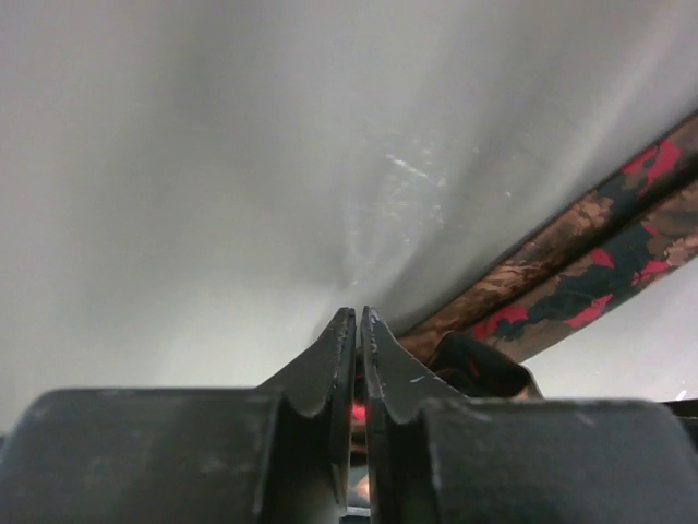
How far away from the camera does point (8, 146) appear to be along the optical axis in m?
0.116

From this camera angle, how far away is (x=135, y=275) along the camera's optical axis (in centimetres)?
14.1

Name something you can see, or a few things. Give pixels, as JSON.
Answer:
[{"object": "tie", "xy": [585, 268]}]

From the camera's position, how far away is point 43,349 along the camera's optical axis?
0.147m

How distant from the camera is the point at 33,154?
0.118 m

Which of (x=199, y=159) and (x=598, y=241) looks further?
(x=598, y=241)

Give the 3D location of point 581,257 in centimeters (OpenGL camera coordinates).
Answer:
(9.0, 0.2, -16.7)

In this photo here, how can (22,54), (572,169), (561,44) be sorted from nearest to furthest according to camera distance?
(22,54) → (561,44) → (572,169)

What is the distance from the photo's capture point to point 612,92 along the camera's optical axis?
0.477ft

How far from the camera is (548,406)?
0.109 ft

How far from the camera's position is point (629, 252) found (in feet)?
0.532

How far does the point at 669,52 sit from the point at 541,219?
68 mm

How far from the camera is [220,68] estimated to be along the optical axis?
0.117 meters

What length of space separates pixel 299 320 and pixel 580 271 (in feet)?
0.362

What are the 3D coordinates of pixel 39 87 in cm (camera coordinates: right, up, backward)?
(-8.3, 4.6, -11.1)

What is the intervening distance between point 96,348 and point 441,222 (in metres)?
0.132

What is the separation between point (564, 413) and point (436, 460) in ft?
0.035

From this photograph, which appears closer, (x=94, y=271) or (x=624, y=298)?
(x=94, y=271)
